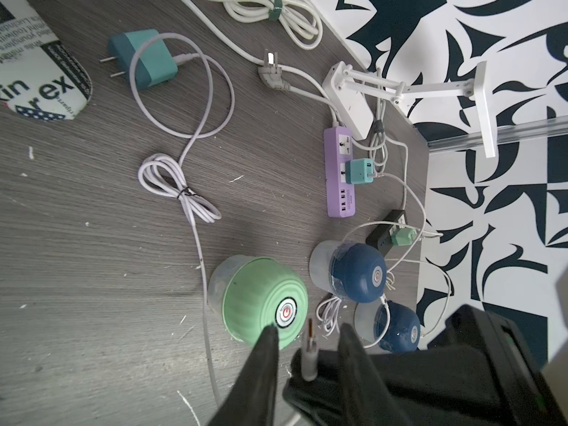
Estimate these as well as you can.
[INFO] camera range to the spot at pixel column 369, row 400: 6.0cm
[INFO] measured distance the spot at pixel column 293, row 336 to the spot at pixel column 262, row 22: 40.3cm
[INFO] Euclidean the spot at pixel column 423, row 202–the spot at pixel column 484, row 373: 77.7cm
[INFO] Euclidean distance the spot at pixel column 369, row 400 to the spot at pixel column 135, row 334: 27.9cm
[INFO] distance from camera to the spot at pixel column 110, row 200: 25.0cm
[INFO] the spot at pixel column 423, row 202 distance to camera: 75.4cm
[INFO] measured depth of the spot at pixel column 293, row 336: 25.4cm
